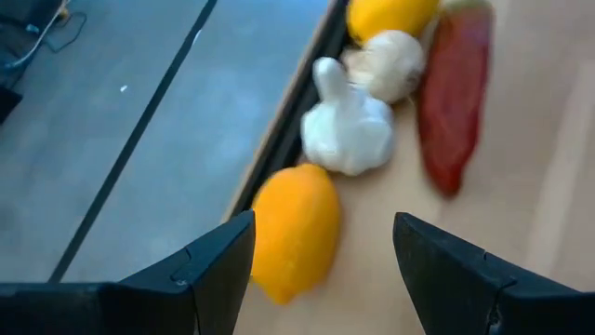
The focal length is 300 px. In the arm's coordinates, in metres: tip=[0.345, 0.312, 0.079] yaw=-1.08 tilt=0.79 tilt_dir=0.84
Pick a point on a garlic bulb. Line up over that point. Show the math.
Garlic bulb: at (350, 131)
Going straight down, the gripper lands at: (362, 250)
Offset right in the picture ~ 0.005 m, after correcting for the viewing angle (in raw pixels, the point is left of the landing spot)
Offset up in the picture ~ 0.060 m
Picture right, in the arm's axes = (cos(yaw), sin(yaw)) = (cos(-1.08), sin(-1.08)) = (0.471, -0.882)
Picture up, in the arm's axes = (-sin(yaw), cos(yaw)) = (0.882, 0.471)
Move = offset right * picture right + offset up * picture up = 0.005 * (0.471, -0.882) + 0.060 * (0.882, 0.471) = (0.055, 0.024) m
Goal = tip + move = (0.345, 0.312) + (0.055, 0.024) = (0.400, 0.336) m
Length of the move = sqrt(0.055**2 + 0.024**2) = 0.060 m
Lined up before moving (within 0.02 m)? 0.060 >= 0.02, so no
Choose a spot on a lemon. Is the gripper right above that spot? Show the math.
Lemon: at (290, 234)
Going straight down, the gripper lands at: (362, 250)
Offset right in the picture ~ -0.029 m
Offset up in the picture ~ 0.004 m
Picture right, in the arm's axes = (cos(yaw), sin(yaw)) = (cos(-1.08), sin(-1.08)) = (0.471, -0.882)
Picture up, in the arm's axes = (-sin(yaw), cos(yaw)) = (0.882, 0.471)
Move = offset right * picture right + offset up * picture up = -0.029 * (0.471, -0.882) + 0.004 * (0.882, 0.471) = (-0.010, 0.027) m
Goal = tip + move = (0.345, 0.312) + (-0.010, 0.027) = (0.335, 0.339) m
Length of the move = sqrt((-0.010)**2 + 0.027**2) = 0.029 m
Lined up (within 0.02 m)? 0.029 >= 0.02, so no
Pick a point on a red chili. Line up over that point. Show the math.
Red chili: at (453, 97)
Going straight down, the gripper lands at: (362, 250)
Offset right in the picture ~ 0.062 m
Offset up in the picture ~ 0.080 m
Picture right, in the arm's axes = (cos(yaw), sin(yaw)) = (cos(-1.08), sin(-1.08)) = (0.471, -0.882)
Picture up, in the arm's axes = (-sin(yaw), cos(yaw)) = (0.882, 0.471)
Move = offset right * picture right + offset up * picture up = 0.062 * (0.471, -0.882) + 0.080 * (0.882, 0.471) = (0.100, -0.017) m
Goal = tip + move = (0.345, 0.312) + (0.100, -0.017) = (0.445, 0.295) m
Length of the move = sqrt(0.100**2 + (-0.017)**2) = 0.101 m
Lined up before moving (within 0.02 m)? 0.101 >= 0.02, so no
